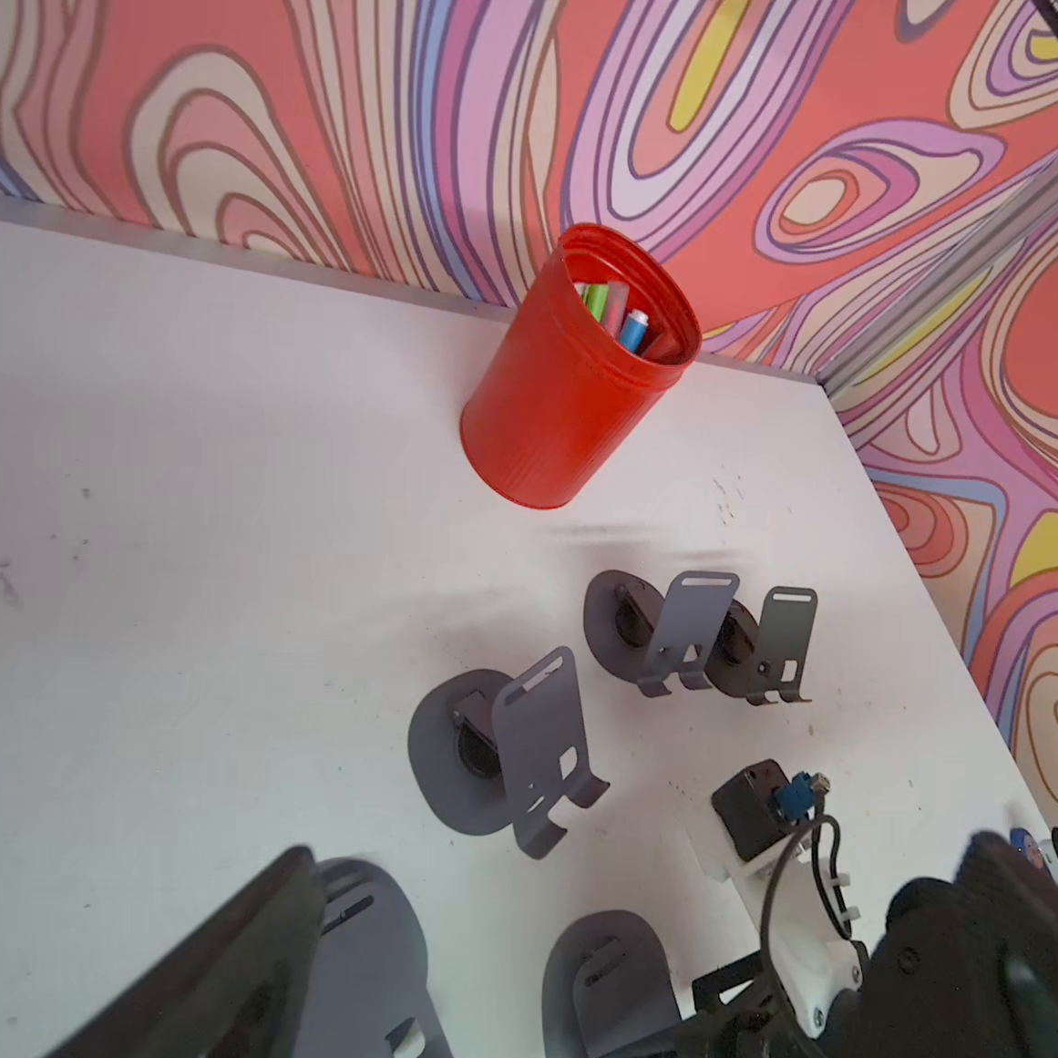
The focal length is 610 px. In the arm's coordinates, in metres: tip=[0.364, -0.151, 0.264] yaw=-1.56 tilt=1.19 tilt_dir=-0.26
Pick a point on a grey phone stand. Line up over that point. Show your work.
Grey phone stand: at (497, 731)
Spot straight below the gripper: (296, 973)
Error right in the picture ≈ 0.048 m
Error up in the picture ≈ 0.086 m
Picture right, in the arm's axes = (cos(yaw), sin(yaw)) = (cos(-1.56), sin(-1.56)) = (0.011, -1.000)
Picture up, in the arm's axes = (-sin(yaw), cos(yaw)) = (1.000, 0.011)
Move = error right × picture right + error up × picture up = 0.048 × (0.011, -1.000) + 0.086 × (1.000, 0.011) = (0.087, -0.047) m
New position = tip + move = (0.364, -0.151) + (0.087, -0.047) = (0.451, -0.198) m
Length of the move = √(0.087² + (-0.047)²) = 0.099 m
Already lined up (within 0.02 m)? 0.099 ≥ 0.02, so no
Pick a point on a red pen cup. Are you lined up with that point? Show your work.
Red pen cup: at (563, 396)
Spot straight below the gripper: (296, 973)
Error right in the picture ≈ 0.053 m
Error up in the picture ≈ 0.275 m
Picture right, in the arm's axes = (cos(yaw), sin(yaw)) = (cos(-1.56), sin(-1.56)) = (0.011, -1.000)
Picture up, in the arm's axes = (-sin(yaw), cos(yaw)) = (1.000, 0.011)
Move = error right × picture right + error up × picture up = 0.053 × (0.011, -1.000) + 0.275 × (1.000, 0.011) = (0.276, -0.050) m
New position = tip + move = (0.364, -0.151) + (0.276, -0.050) = (0.640, -0.201) m
Length of the move = √(0.276² + (-0.050)²) = 0.280 m
Lined up (within 0.02 m)? 0.280 ≥ 0.02, so no
